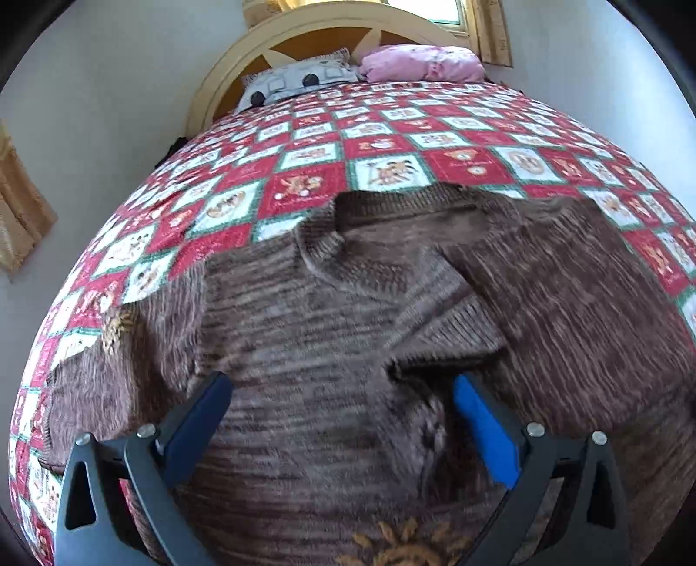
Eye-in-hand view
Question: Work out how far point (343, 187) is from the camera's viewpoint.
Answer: Around 25.5 centimeters.

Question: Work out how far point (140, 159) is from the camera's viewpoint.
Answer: Around 132.3 centimeters.

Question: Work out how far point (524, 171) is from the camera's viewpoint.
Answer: Around 23.3 centimeters.

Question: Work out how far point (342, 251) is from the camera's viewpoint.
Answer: Around 18.7 centimeters.

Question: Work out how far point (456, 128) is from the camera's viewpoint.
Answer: Around 34.7 centimeters.

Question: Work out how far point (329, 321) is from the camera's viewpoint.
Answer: Around 15.5 centimeters.

